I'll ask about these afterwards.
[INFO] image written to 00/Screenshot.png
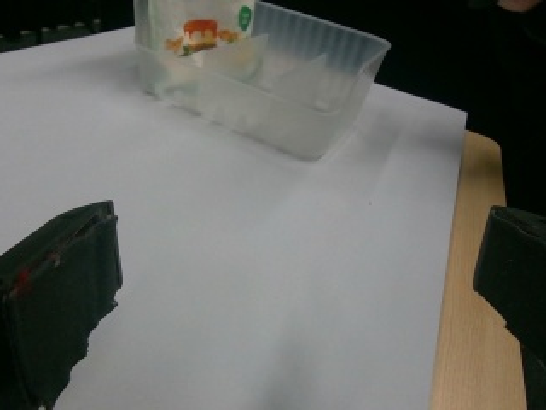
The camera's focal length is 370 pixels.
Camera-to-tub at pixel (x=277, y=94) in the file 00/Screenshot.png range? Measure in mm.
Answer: 331mm
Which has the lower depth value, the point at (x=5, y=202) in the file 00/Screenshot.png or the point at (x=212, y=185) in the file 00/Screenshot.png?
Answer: The point at (x=5, y=202) in the file 00/Screenshot.png
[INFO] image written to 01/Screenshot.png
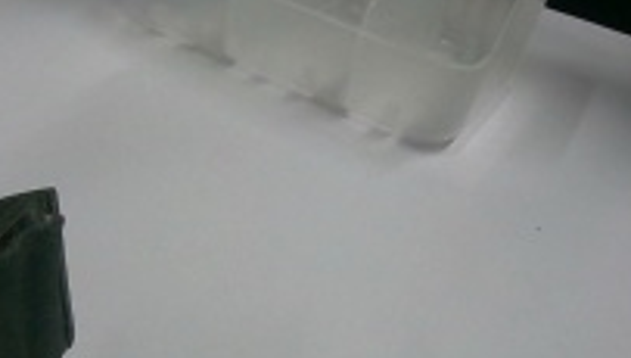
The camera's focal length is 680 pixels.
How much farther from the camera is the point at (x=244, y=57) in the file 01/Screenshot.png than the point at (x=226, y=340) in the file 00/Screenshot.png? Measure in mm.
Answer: 181mm
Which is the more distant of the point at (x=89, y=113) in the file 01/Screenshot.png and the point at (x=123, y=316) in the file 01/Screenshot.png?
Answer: The point at (x=89, y=113) in the file 01/Screenshot.png
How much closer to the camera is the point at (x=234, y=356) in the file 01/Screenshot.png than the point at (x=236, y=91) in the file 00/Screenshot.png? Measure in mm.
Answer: 108mm
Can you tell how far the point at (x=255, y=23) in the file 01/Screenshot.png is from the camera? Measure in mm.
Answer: 354mm
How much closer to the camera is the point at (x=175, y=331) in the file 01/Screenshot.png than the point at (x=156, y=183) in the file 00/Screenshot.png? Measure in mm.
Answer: 52mm
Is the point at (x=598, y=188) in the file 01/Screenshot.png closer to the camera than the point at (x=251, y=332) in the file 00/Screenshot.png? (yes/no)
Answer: No
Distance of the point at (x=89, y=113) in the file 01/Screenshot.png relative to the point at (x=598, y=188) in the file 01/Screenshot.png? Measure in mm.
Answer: 258mm
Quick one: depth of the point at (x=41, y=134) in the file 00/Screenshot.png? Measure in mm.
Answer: 302mm
